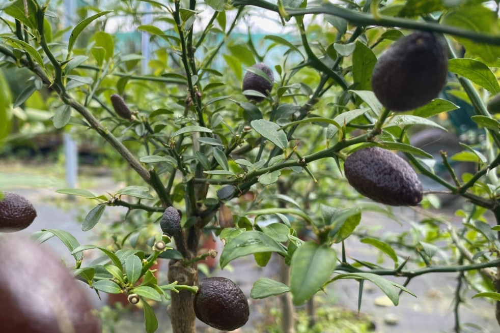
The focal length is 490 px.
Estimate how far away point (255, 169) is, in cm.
35.3
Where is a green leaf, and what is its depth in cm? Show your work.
Position in the image: (379, 282)
Opposite edges: (337, 275), (414, 295)
Span in the image = √((414 - 337)² + (295 - 275)²) = 80 px
Actual span ≈ 4.5 cm
Distance = focal length × actual span / span in the image = 490 × 4.5 / 80 = 27.6 cm
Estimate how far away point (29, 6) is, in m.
0.347
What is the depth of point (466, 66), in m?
0.328
